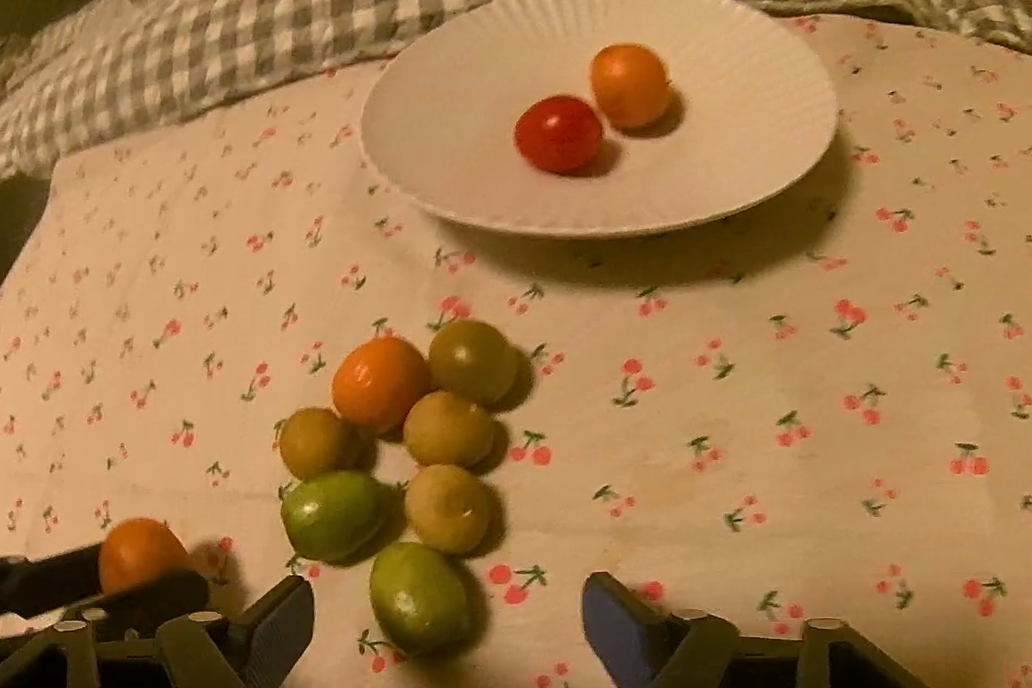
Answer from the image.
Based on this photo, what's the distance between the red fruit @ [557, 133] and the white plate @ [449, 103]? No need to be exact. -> 7 cm
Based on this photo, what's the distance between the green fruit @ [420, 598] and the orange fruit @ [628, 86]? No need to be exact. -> 23 cm
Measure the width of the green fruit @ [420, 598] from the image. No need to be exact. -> 3 cm
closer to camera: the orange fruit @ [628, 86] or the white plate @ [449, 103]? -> The orange fruit
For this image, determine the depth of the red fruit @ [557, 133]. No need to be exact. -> 24 cm
